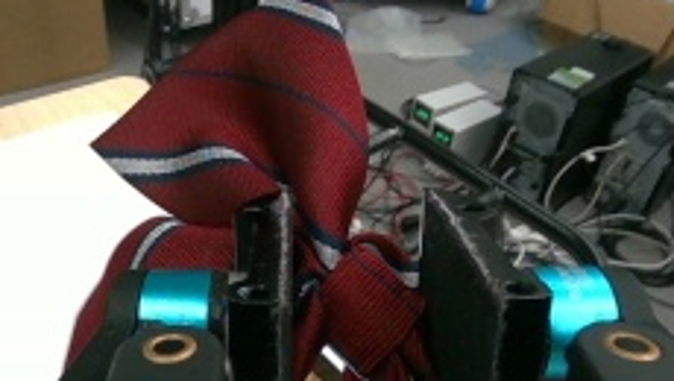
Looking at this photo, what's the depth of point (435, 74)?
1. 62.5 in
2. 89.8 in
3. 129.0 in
2
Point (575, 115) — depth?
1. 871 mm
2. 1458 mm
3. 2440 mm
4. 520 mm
2
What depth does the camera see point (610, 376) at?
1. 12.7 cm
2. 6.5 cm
2
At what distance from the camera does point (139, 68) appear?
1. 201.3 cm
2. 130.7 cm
1
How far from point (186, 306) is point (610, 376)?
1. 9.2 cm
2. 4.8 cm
2
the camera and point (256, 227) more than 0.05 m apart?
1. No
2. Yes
2
